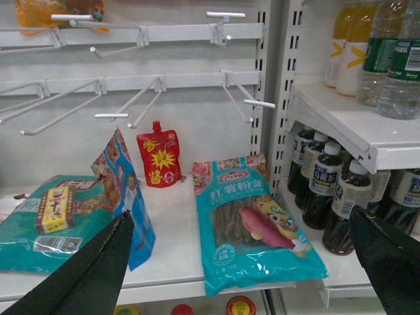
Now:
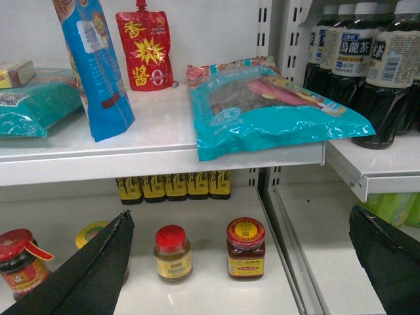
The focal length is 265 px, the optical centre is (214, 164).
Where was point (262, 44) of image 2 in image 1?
[255, 143]
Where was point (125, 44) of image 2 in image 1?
[143, 156]
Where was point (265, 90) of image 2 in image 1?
[253, 226]
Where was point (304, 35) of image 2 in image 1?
[289, 137]
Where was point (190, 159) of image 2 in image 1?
[200, 289]
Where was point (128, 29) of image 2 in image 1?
[146, 146]
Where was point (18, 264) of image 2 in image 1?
out of view
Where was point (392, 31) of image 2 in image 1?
[347, 183]
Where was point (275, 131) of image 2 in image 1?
[258, 276]
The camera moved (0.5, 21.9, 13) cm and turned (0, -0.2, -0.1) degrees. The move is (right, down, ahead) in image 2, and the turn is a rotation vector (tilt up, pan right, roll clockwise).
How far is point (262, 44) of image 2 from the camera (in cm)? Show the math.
Same point in image 1: (255, 143)
Lens distortion: small
With the camera's turn undone = (255, 143) rotated by (0, 0.2, 0.1) degrees = (256, 143)
Parallax in y = 143 - 44 = 99 px
Pixels from centre = 143 - 164 = -21 px
Depth = (focal length * move down - pixels from centre * move ahead) / parallax = (265 * 21.9 - (-21) * 13) / 99 = (5803.5 - (-273)) / 99 = 6076.5 / 99 = 61.4 cm
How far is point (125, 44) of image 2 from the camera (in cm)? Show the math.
Same point in image 1: (143, 156)
Lens distortion: small
With the camera's turn undone = (143, 156) rotated by (0, 0.2, 0.1) degrees = (144, 156)
Parallax in y = 156 - 44 = 112 px
Pixels from centre = 156 - 164 = -8 px
Depth = (focal length * move down - pixels from centre * move ahead) / parallax = (265 * 21.9 - (-8) * 13) / 112 = (5803.5 - (-104)) / 112 = 5907.5 / 112 = 52.7 cm
